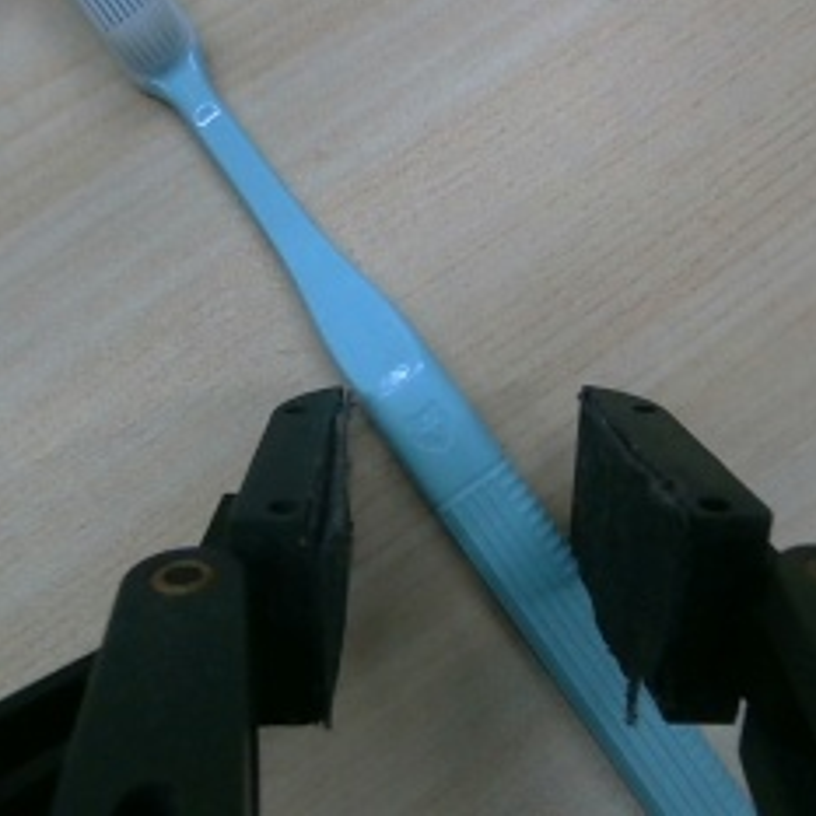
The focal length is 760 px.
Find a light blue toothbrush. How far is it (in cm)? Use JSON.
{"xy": [478, 492], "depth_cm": 9.8}
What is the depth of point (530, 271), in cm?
11.6
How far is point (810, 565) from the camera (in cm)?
6.6
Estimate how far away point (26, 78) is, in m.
0.12
